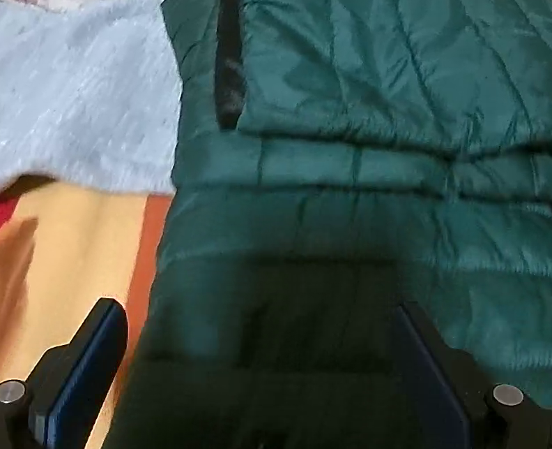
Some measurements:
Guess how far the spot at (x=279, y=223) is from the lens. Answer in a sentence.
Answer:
The estimated depth of the spot at (x=279, y=223) from the camera is 18.8 centimeters.
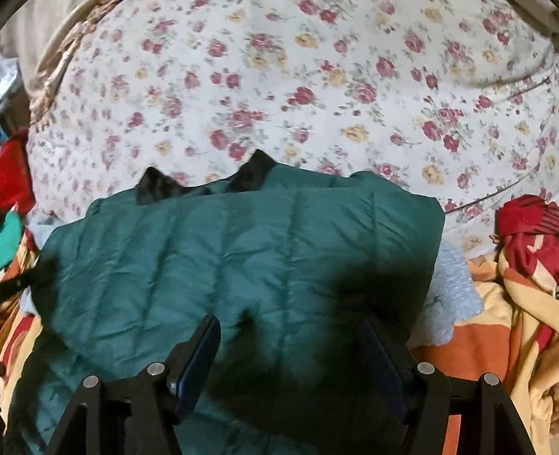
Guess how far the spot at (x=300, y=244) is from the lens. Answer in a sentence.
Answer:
The estimated depth of the spot at (x=300, y=244) from the camera is 15.6 centimeters.
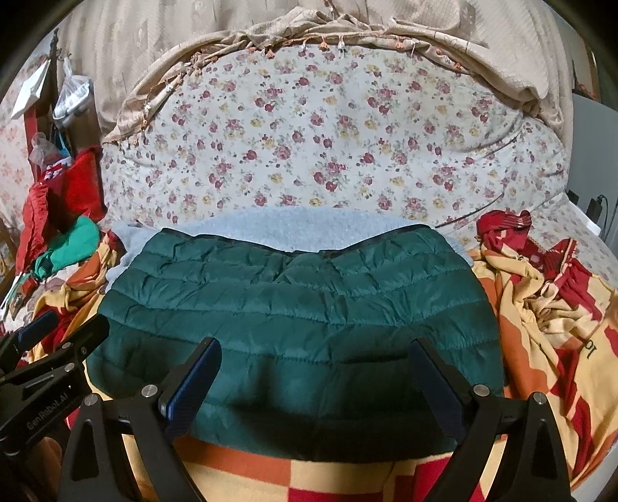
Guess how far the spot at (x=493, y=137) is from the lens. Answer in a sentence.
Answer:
The estimated depth of the spot at (x=493, y=137) from the camera is 38.3 centimeters.
